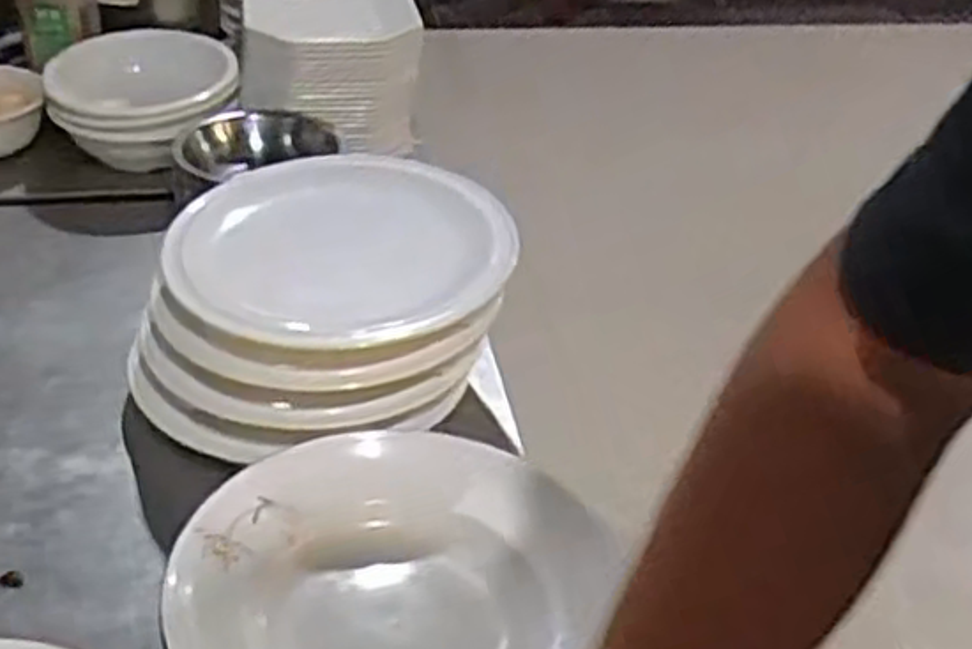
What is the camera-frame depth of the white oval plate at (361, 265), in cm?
92.7
